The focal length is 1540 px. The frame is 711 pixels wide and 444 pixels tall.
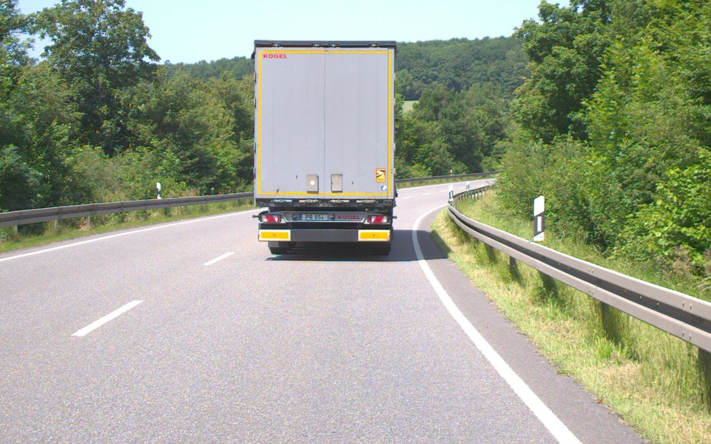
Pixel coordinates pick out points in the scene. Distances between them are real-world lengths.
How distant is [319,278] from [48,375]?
1199 cm

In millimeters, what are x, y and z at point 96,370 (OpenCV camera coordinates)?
(-2035, 1163, 12116)

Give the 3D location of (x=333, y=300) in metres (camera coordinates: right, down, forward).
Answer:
(-0.28, 0.98, 19.34)

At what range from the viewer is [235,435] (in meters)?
9.23

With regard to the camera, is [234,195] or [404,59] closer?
[404,59]

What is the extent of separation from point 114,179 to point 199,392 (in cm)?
4710

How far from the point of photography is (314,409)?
10265mm

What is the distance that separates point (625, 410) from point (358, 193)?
1693 centimetres

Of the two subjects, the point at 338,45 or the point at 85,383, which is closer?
the point at 85,383

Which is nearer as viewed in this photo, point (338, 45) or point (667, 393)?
point (667, 393)

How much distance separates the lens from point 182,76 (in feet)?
244

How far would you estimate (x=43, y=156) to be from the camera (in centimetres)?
3984

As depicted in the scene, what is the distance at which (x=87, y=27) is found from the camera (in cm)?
7331

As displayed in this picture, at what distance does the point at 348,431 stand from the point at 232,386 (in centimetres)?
215

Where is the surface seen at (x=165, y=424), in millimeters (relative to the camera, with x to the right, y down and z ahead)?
(-1165, 1238, 9468)

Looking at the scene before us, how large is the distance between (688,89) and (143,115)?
51.1 m

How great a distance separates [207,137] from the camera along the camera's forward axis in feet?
247

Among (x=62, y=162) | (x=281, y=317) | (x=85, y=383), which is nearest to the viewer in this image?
(x=85, y=383)

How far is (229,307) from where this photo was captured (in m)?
18.2

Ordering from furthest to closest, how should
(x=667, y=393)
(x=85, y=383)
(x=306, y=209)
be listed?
(x=306, y=209), (x=85, y=383), (x=667, y=393)

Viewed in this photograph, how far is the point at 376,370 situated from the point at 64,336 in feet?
12.0

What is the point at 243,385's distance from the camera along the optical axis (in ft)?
37.2

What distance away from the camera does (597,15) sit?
6188cm
